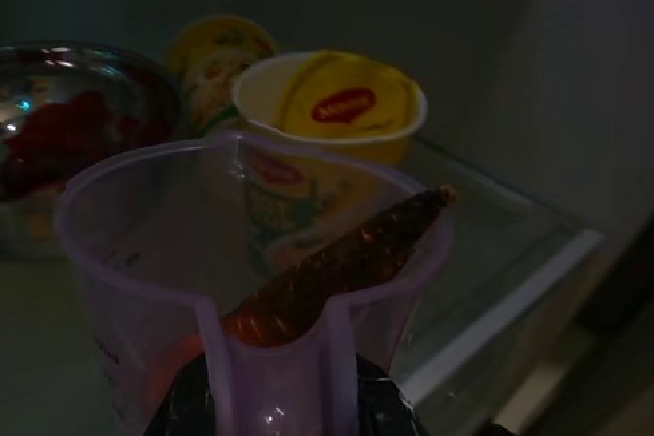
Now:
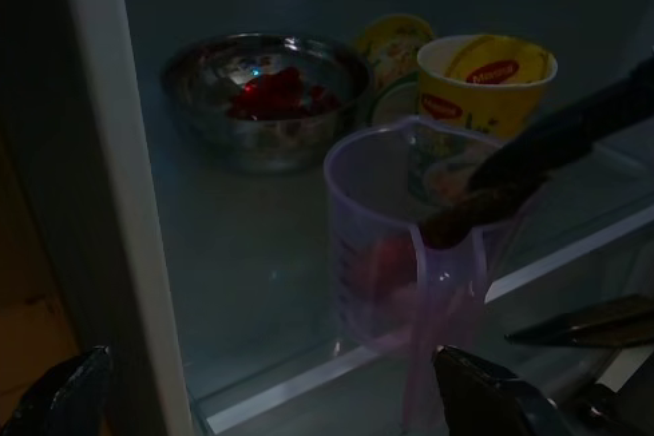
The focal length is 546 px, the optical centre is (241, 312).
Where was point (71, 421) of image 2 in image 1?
on the gripper
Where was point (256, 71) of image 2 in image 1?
[25, 102]
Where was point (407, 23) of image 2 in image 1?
[232, 30]
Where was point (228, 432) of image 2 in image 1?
out of view
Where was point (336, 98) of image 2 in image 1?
[144, 137]
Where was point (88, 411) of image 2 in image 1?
on the gripper
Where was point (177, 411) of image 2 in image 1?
out of view
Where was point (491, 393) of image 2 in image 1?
on the gripper
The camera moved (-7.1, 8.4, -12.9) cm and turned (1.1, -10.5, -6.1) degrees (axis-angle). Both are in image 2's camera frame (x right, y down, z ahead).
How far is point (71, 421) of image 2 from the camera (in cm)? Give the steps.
Same point in image 1: it moves with the camera, so can't triangulate
Estimated depth ≈ 8.7 cm
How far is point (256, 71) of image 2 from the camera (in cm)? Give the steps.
Same point in image 1: (25, 102)
Lens distortion: small
With the camera's turn undone = (25, 102) rotated by (-1.1, 10.5, 6.1) degrees = (156, 109)
Shift in x = 156 − 256 = -100 px
Pixels from centre = 156 − 241 = -85 px
Depth = (focal length × move right − pixels from centre × move ahead) ÷ shift = (546 × (-7.1) − (-85) × (-12.9)) ÷ (-100) = (-3876.6 − 1096.5) ÷ (-100) = -4973.1 ÷ (-100) = 49.7 cm
